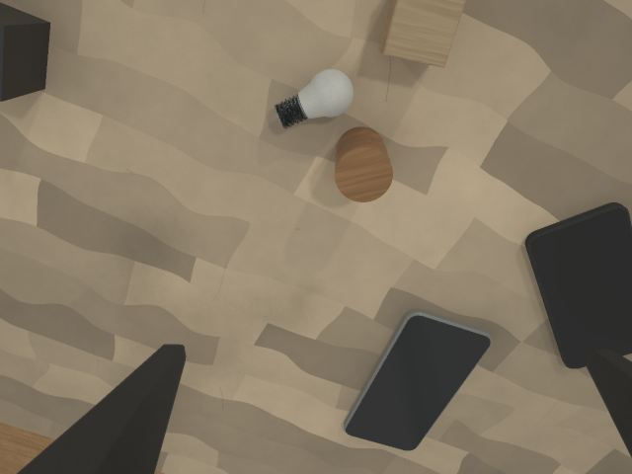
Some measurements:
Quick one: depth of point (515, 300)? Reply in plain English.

Point (515, 300) lies at roughly 35 centimeters from the camera.

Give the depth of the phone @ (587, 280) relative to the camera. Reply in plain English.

The distance between the lens and the phone @ (587, 280) is 32 centimeters.

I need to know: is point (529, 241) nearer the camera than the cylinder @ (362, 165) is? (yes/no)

no

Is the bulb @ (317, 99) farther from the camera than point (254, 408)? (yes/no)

no

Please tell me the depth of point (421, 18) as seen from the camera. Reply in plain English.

The estimated depth of point (421, 18) from the camera is 22 centimeters.

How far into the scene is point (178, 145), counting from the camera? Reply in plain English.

From the lens, point (178, 145) is about 30 centimeters away.

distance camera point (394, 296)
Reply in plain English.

The depth of point (394, 296) is 35 centimeters.

